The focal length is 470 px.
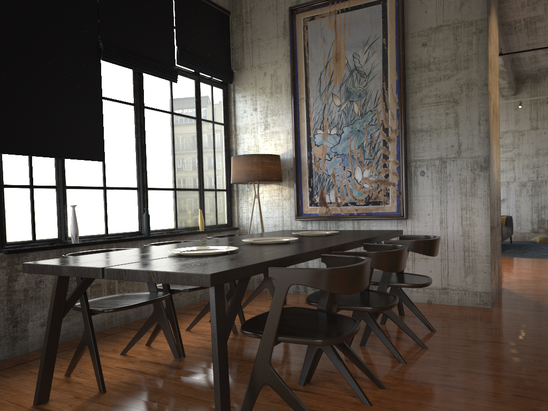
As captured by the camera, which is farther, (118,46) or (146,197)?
(146,197)

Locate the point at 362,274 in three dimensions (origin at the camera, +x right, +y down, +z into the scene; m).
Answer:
(0.52, 0.32, 2.78)

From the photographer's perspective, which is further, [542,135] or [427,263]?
[542,135]

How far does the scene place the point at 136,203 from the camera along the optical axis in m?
5.89

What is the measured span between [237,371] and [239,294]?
129 cm

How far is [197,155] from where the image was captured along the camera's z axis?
6.92 m

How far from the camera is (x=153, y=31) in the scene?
605 centimetres

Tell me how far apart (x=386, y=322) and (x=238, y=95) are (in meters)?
4.26

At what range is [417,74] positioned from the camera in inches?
242

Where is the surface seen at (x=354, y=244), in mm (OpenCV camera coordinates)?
(710, 213, 4212)

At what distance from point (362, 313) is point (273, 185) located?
11.5ft

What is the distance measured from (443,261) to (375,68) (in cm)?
271

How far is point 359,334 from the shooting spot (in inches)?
190

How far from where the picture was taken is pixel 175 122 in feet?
21.4

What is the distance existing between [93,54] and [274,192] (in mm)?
3180

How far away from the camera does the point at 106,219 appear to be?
548 centimetres

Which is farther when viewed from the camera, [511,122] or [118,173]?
[511,122]

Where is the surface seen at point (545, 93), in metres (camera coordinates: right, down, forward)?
(8.60, -4.04, 15.05)

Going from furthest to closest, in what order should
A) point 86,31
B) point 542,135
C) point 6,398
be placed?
point 542,135 → point 86,31 → point 6,398

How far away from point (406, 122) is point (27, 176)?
4.53m

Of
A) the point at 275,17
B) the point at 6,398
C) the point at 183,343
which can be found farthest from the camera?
the point at 275,17

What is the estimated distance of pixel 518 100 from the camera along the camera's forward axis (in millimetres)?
14499

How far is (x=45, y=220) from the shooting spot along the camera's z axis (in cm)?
483
